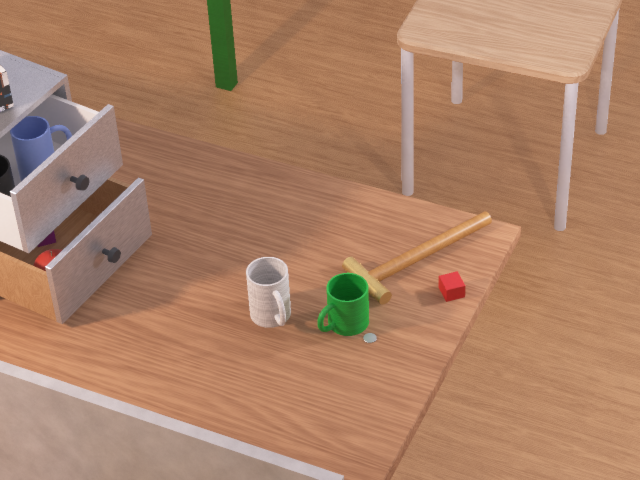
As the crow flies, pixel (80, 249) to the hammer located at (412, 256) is 58 centimetres.
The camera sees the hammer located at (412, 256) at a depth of 283 centimetres.
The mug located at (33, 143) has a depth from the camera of 273 centimetres.
